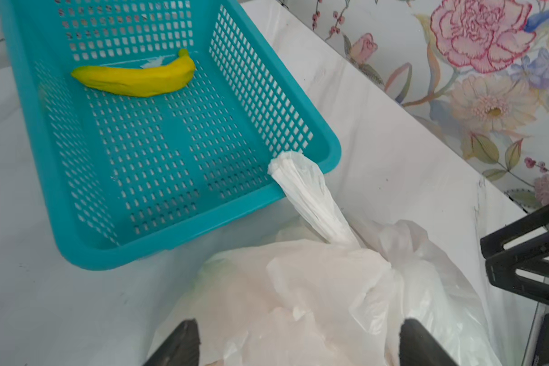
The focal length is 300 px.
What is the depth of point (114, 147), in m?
0.375
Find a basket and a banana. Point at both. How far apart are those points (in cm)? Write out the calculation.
Basket: pixel (152, 170), depth: about 37.5 cm
Banana: pixel (131, 81), depth: about 40.2 cm
Gap across the image: about 11.6 cm
Depth gap = 40.2 - 37.5 = 2.7 cm
Distance = sqrt(gap across the image^2 + depth gap^2) = sqrt(11.6^2 + 2.7^2) = 11.9 cm
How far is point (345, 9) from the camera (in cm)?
65.6
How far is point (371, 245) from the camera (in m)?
0.269
